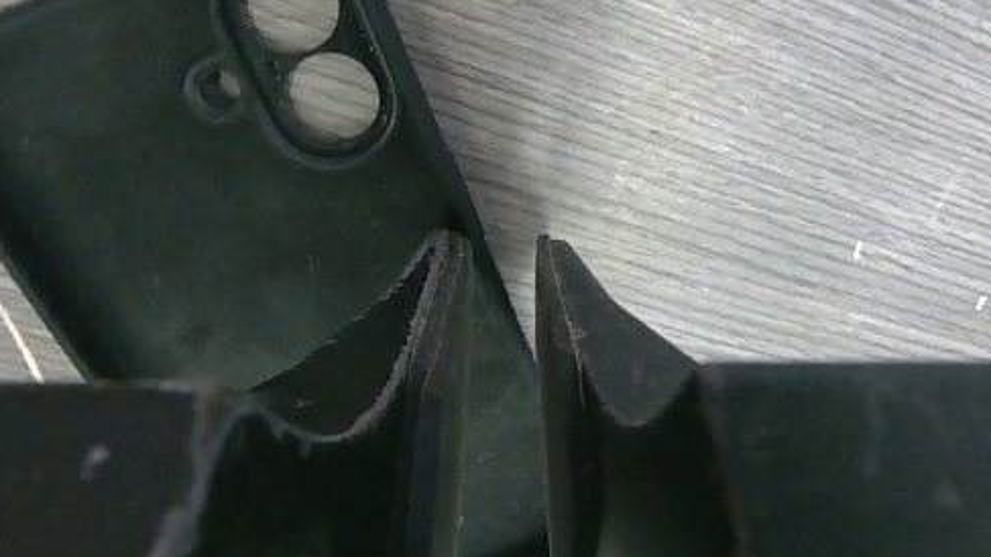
The distance from the fingertips to the soft black phone case at (188,238) is 6 centimetres.
